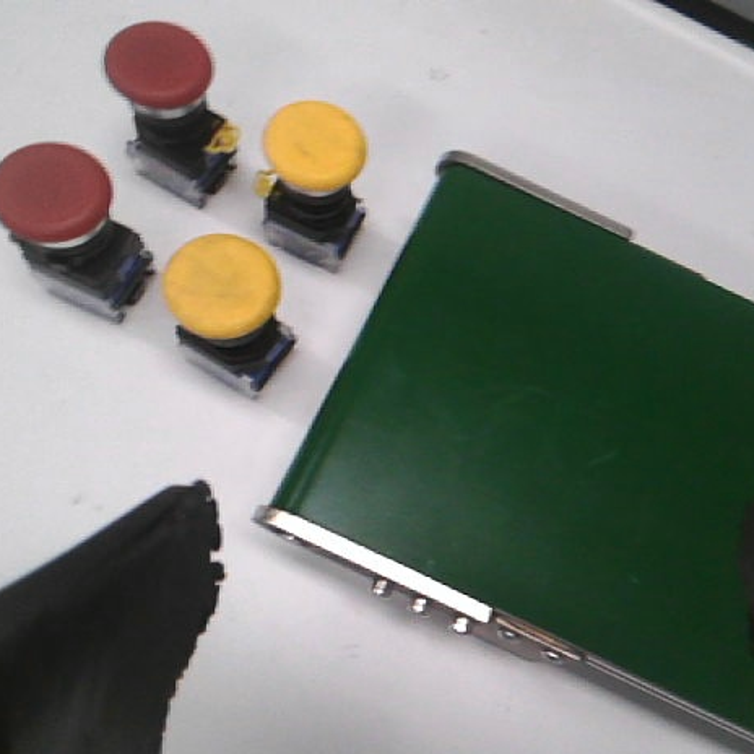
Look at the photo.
[request] gripper aperture needed for the yellow-capped button at pixel column 316, row 153 in cm?
[reply] 3.7
[request] From where this photo was taken, how far away is the yellow-capped button at pixel column 316, row 153 in cm?
[reply] 29.6
[request] depth from camera for the round red mushroom-capped button at pixel column 49, row 187
Use cm.
[reply] 26.8
